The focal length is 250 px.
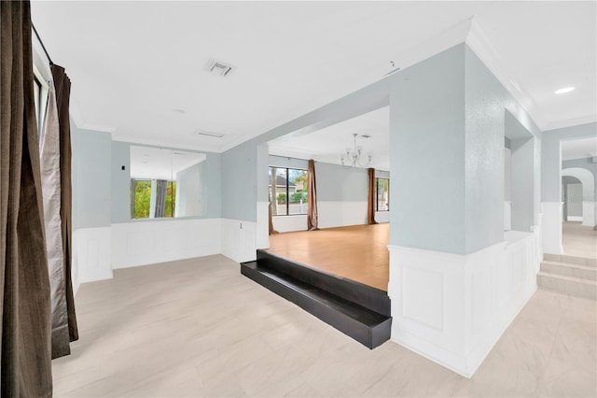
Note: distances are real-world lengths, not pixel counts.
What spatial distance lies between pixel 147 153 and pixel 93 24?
383cm

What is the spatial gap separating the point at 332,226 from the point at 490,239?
250 inches

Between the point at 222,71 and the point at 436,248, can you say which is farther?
the point at 222,71

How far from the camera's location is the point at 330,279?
3041 mm

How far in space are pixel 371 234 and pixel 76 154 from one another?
6483mm

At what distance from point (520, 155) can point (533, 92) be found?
1158 mm

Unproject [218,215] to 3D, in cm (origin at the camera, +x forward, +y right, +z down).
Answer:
(602, -191, 39)

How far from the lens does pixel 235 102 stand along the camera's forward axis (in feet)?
10.7

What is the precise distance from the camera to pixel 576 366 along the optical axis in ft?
6.41

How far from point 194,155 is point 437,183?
16.9 ft

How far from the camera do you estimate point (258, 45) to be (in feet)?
6.82

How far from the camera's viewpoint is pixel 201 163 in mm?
5875

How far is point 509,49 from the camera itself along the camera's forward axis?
2.12m

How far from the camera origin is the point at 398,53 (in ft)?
7.17

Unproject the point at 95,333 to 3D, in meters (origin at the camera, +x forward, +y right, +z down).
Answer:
(2.49, -2.01, 1.32)

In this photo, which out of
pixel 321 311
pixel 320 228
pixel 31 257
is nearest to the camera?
pixel 31 257

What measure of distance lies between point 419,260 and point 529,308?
2.04 metres

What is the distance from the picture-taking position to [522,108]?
3.10 metres

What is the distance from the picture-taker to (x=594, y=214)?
7.89m

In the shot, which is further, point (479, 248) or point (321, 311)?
point (321, 311)

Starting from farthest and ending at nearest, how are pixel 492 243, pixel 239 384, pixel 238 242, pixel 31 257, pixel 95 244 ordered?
1. pixel 238 242
2. pixel 95 244
3. pixel 492 243
4. pixel 239 384
5. pixel 31 257

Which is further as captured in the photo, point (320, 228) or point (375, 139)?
point (320, 228)

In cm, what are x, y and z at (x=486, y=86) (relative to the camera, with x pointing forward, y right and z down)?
(217, 162, -97)
